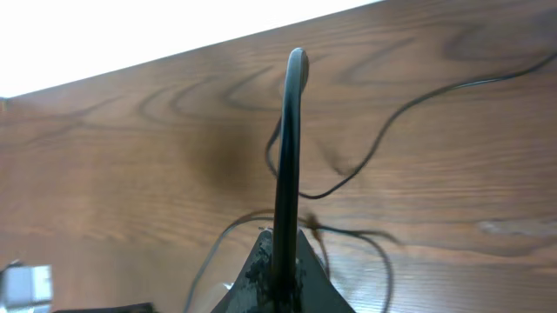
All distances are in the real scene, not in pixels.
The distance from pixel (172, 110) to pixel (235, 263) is 294 mm.
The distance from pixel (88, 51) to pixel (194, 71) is 213 mm.
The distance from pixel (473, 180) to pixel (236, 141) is 328 mm.
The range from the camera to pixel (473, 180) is 325 mm.
